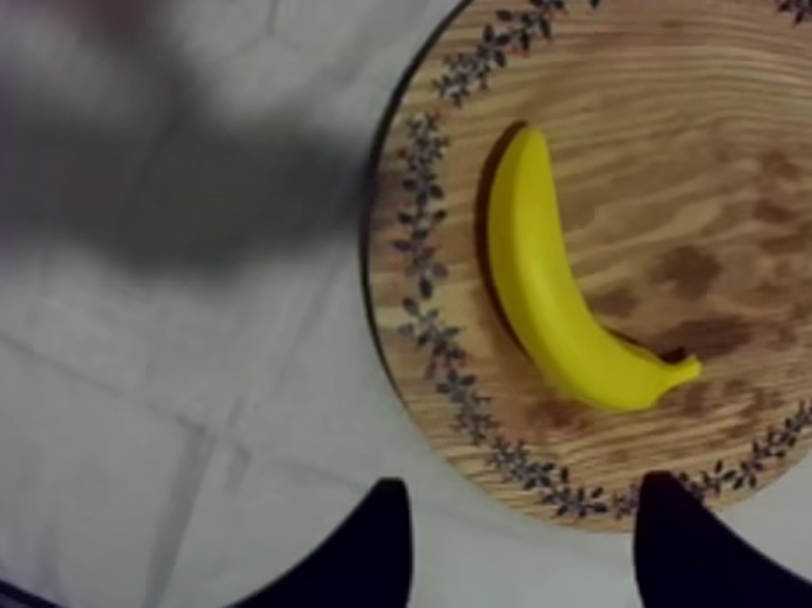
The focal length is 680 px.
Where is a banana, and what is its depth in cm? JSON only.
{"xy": [544, 282], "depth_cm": 30.2}
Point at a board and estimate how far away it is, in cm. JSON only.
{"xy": [711, 177], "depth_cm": 34.0}
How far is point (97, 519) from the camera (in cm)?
29.5
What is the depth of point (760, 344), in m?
0.367
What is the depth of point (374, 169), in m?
0.299
